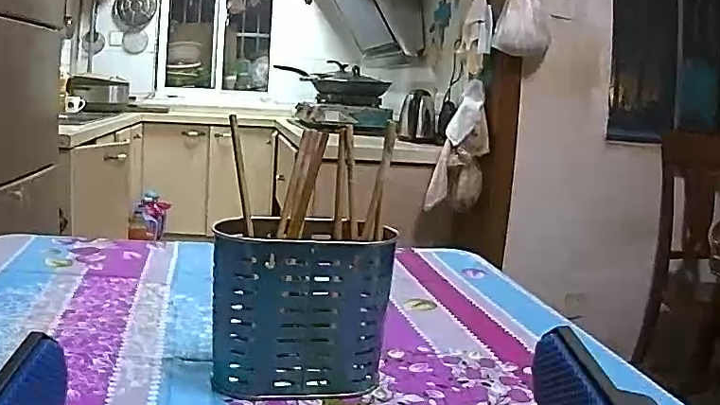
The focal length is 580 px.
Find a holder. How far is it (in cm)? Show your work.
Pixel: (300, 320)
Edges: (213, 307), (386, 308)
Size in the image = √((386 - 213)² + (308 - 307)²) = 173 px
Real size ≈ 14.1 cm
Depth = focal length · real size / size in the image = 580 · 14.1 / 173 = 47.3 cm
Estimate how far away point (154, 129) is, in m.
3.29
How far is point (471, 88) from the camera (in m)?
1.77
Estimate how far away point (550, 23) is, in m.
1.65
